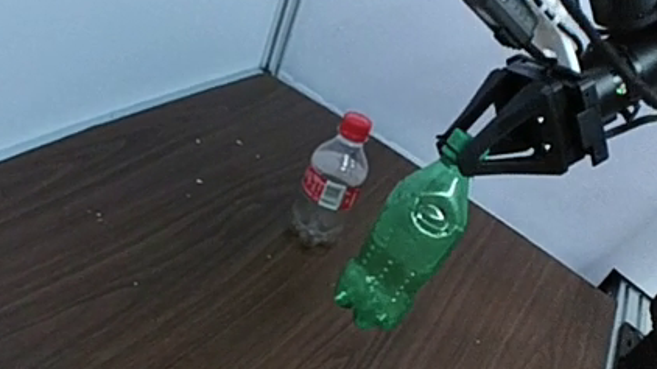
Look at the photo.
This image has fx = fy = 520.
Moving the green bottle at pixel (422,221) so it sits at the red-labelled bottle at pixel (335,175): farther from the camera, or closer to the camera?
farther
Hey, can you tell me if the green bottle at pixel (422,221) is wider than 3 cm? Reply YES or NO.
YES.
Does the red-labelled bottle at pixel (335,175) measure under 3.2 cm across? Reply YES or NO.
NO.
To be placed on the red cap at pixel (355,125), does the green bottle at pixel (422,221) have to go down or up in the frame?
up
